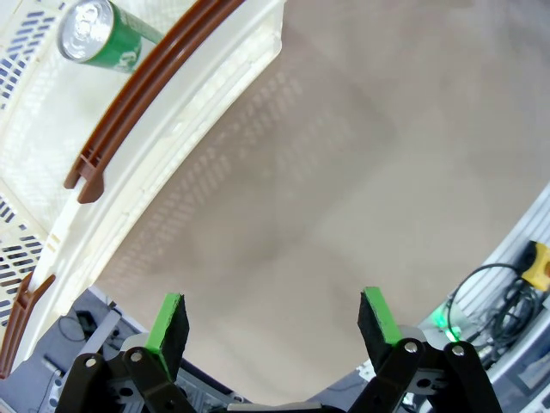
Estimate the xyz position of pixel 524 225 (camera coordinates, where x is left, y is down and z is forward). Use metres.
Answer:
(-0.506, 0.028, 0.483)

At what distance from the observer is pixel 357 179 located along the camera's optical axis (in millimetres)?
325

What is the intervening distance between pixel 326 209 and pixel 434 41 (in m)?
0.230

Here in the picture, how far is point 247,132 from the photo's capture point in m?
0.313

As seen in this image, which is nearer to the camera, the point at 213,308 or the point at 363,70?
the point at 363,70

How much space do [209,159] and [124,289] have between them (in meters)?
0.207

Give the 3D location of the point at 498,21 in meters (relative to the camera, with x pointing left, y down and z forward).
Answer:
(-0.285, -0.240, 0.264)

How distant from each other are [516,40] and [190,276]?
20.46 inches

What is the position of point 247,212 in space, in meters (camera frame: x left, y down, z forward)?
(0.028, 0.001, 0.336)

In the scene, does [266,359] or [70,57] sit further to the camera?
[266,359]

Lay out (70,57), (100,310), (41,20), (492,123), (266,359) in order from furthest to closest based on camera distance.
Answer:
(100,310) → (266,359) → (492,123) → (41,20) → (70,57)

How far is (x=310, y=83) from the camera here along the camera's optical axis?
29.8 cm

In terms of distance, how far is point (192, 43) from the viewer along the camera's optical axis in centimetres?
10.5

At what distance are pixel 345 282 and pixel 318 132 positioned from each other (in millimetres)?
177

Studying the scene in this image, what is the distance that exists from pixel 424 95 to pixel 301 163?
158mm

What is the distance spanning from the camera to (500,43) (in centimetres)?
27.3

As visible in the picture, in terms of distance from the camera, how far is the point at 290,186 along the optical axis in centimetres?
32.8

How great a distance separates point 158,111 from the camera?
13.5 cm

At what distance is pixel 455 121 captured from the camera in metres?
0.305

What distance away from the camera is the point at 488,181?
1.059 feet

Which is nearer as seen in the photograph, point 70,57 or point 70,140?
point 70,57

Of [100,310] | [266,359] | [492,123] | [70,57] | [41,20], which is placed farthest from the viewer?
[100,310]

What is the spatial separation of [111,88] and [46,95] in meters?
0.101
